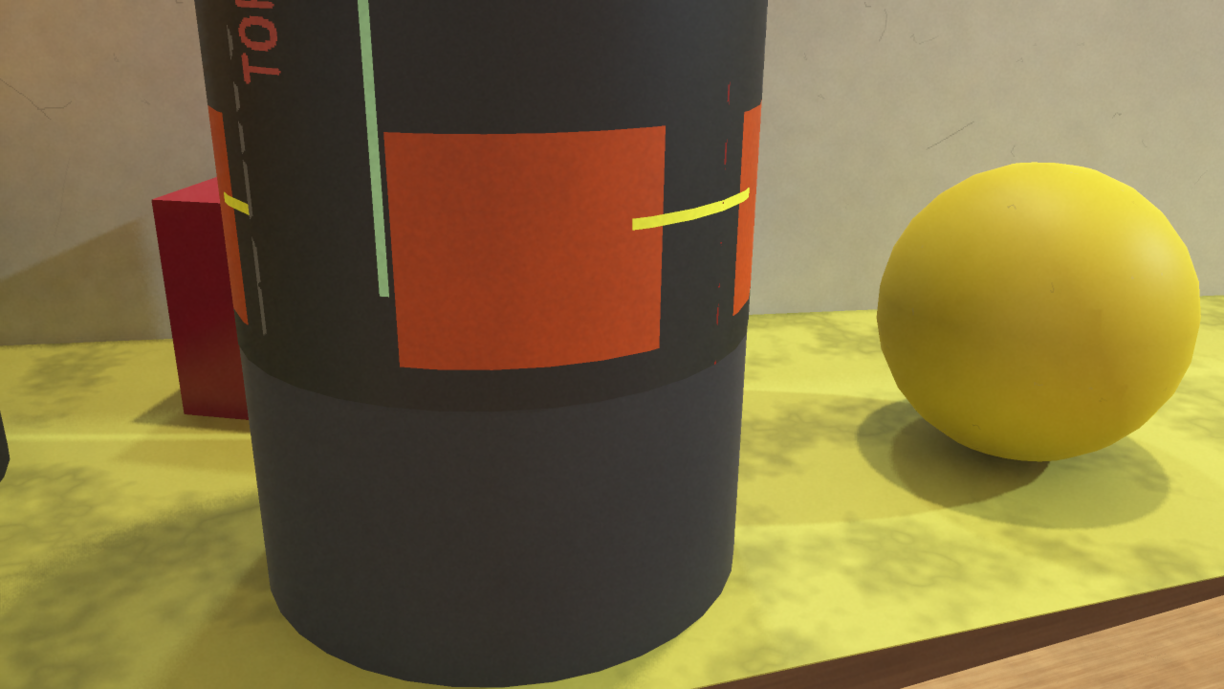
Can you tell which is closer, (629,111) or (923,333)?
(629,111)

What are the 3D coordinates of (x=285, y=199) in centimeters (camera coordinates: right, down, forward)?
(-3.8, -1.7, 11.6)

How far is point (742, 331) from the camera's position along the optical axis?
5.59 inches

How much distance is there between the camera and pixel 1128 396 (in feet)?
0.556

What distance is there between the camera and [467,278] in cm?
11.3

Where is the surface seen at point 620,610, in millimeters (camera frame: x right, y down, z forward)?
(1, 36, 134)

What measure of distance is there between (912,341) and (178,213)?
0.143m

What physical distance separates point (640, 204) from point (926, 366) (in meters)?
0.086

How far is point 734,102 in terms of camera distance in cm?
12.3

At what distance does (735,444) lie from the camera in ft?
0.488

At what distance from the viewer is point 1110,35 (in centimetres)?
26.7

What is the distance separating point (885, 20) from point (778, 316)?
81 mm

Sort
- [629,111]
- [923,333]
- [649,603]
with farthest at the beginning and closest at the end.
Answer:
[923,333] > [649,603] > [629,111]

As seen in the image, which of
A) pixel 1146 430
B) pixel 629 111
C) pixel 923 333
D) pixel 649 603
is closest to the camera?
pixel 629 111

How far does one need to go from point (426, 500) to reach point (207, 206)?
0.334 ft

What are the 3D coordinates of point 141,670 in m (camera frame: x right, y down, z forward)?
(-0.064, 0.044, 0.135)

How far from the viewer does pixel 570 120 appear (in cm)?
10.9

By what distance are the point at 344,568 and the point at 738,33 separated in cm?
8.4

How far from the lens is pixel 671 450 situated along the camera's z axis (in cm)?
13.1

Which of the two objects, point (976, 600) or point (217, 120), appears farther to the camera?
point (976, 600)

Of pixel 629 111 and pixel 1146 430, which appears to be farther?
pixel 1146 430

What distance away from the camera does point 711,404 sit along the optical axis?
136 millimetres

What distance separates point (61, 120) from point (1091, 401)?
22.8 centimetres
